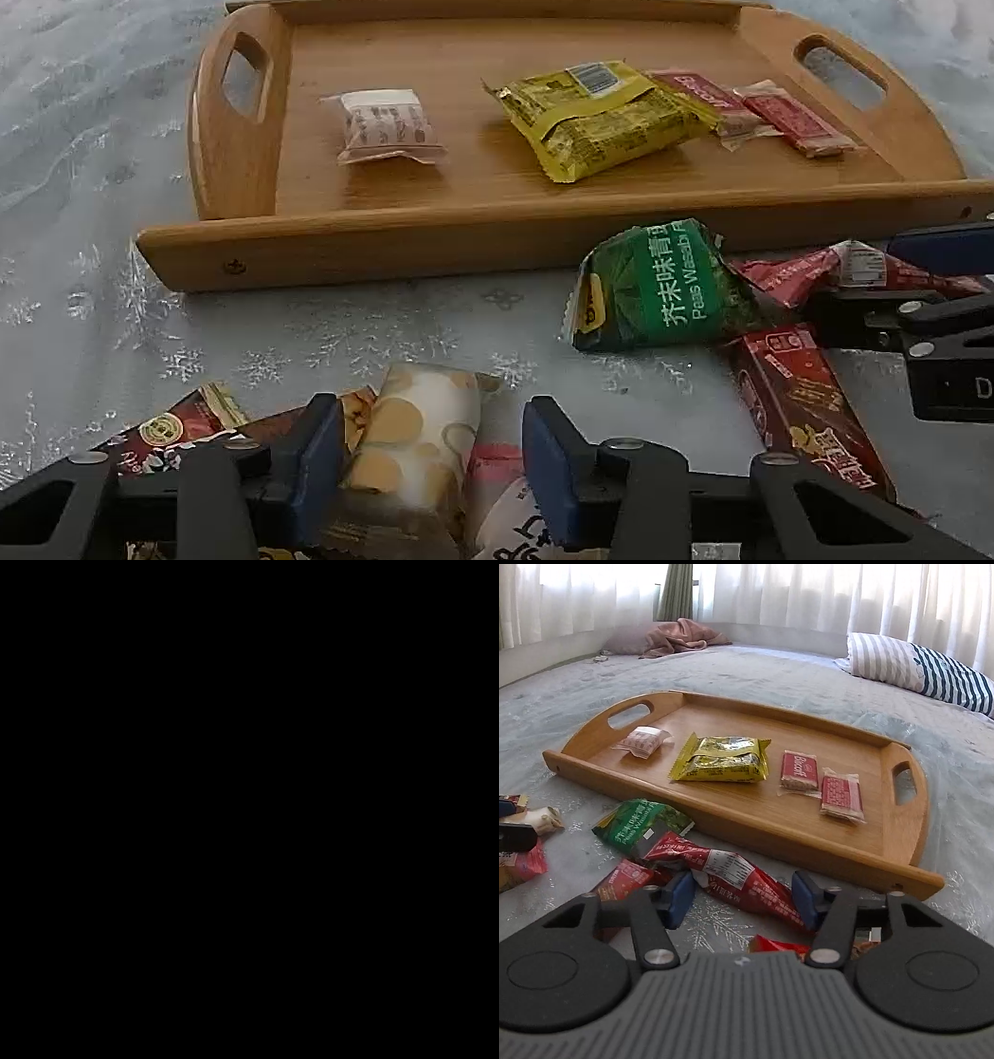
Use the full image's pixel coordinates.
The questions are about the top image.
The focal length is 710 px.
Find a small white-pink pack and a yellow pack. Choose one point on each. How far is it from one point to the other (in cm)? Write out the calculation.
Small white-pink pack: at (384, 126), depth ≈ 27.6 cm
Yellow pack: at (595, 117), depth ≈ 29.1 cm
Offset across the image ≈ 8.8 cm
Depth offset = 29.1 - 27.6 = 1.5 cm
Total distance = √(offset across the image² + depth offset²) = √(8.8² + 1.5²) = 8.9 cm
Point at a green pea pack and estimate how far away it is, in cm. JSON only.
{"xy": [661, 285], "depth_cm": 21.2}
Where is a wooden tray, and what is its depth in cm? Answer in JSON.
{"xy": [443, 243], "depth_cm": 22.9}
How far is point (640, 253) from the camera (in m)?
0.219
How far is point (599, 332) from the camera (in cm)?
20.8
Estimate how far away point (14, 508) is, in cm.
7.8
